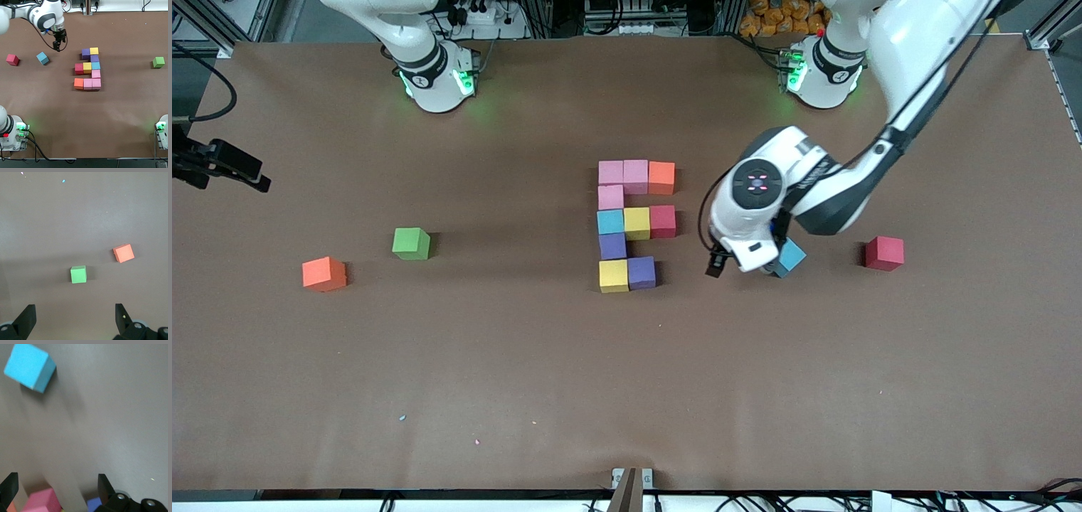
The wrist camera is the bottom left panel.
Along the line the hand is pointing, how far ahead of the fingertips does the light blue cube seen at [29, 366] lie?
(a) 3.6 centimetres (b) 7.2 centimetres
b

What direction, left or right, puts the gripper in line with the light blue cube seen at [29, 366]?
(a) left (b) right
a

